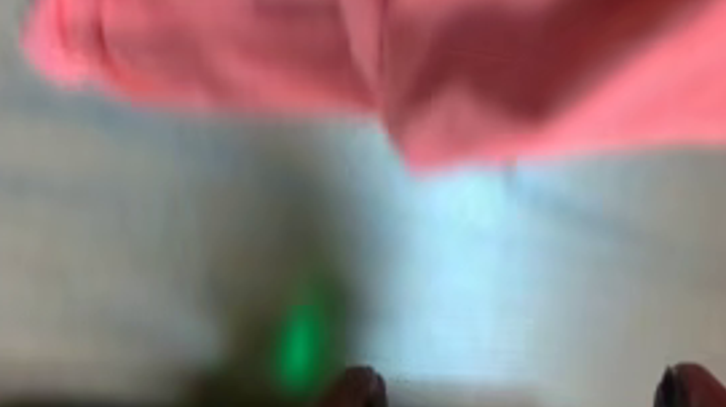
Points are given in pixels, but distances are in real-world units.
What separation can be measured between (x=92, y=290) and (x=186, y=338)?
3.5 centimetres

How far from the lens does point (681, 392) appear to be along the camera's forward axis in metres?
0.08

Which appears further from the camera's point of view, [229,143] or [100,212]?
[100,212]

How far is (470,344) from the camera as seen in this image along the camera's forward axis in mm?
302

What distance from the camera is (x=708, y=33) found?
0.17 m

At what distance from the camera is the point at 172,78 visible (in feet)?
0.69

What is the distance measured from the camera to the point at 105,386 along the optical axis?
328 mm

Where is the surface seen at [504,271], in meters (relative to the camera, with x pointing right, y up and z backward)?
(0.044, -0.021, -0.269)

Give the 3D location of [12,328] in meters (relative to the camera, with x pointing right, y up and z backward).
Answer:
(-0.107, -0.037, -0.300)

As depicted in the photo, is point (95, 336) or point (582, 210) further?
point (95, 336)

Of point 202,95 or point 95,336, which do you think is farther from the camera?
point 95,336

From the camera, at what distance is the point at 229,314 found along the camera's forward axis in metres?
0.29

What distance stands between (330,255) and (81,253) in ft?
0.23

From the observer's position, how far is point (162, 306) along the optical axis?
0.29m

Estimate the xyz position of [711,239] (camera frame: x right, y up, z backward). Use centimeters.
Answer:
(10.5, -1.2, -25.3)

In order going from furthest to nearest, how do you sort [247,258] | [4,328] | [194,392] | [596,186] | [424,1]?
[194,392] > [4,328] > [247,258] > [596,186] > [424,1]

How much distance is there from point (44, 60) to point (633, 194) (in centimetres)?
15.3

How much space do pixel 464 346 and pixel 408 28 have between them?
5.90 inches

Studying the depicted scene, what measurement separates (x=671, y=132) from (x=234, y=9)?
0.10 metres

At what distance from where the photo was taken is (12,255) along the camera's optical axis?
0.889 ft

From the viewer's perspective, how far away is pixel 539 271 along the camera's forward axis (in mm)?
268

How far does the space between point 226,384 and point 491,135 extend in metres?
0.17

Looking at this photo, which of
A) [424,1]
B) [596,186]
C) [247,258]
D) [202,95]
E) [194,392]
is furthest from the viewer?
[194,392]
